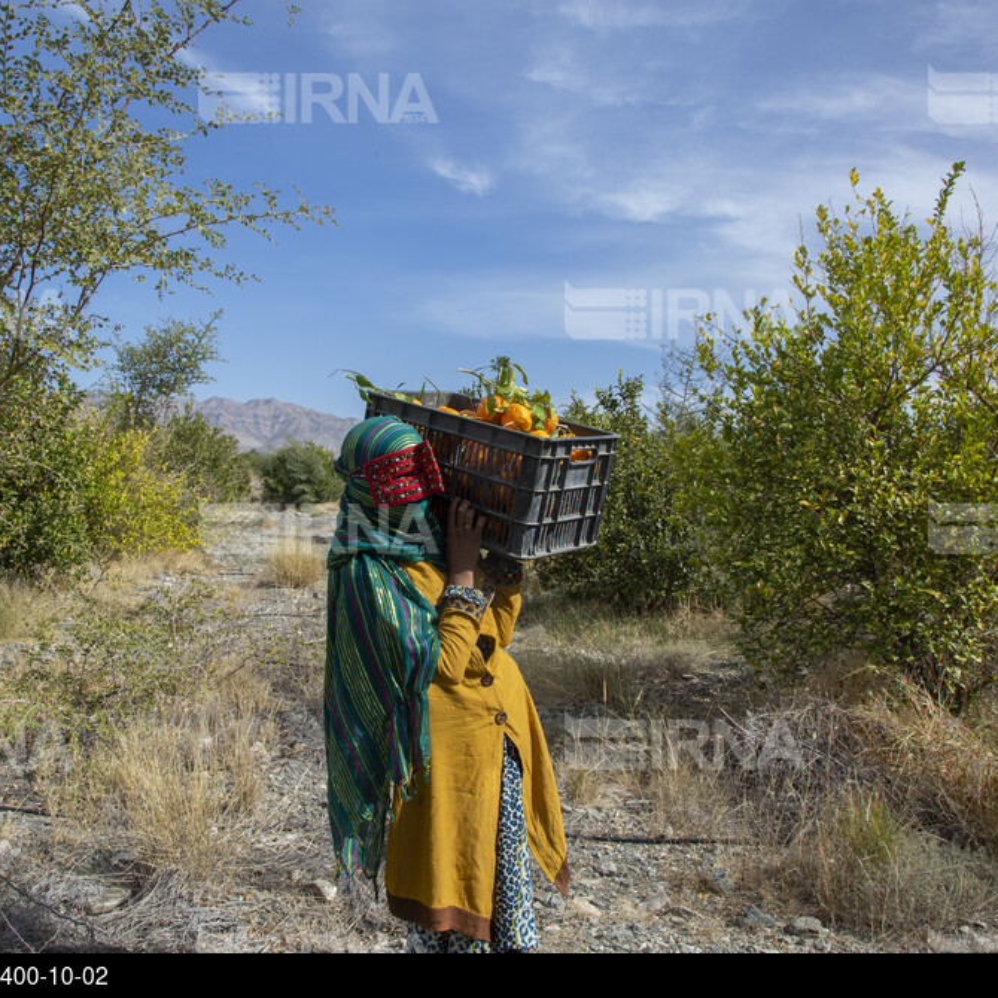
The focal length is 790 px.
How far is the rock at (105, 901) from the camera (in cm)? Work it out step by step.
Edges: (86, 912), (128, 890)
Physical size ~ 18.2 cm
Size in pixels = sqrt((128 - 86)**2 + (912 - 890)**2) = 47 px
Distance = focal length * physical size / size in pixels = 790 * 18.2 / 47 = 305.9 cm
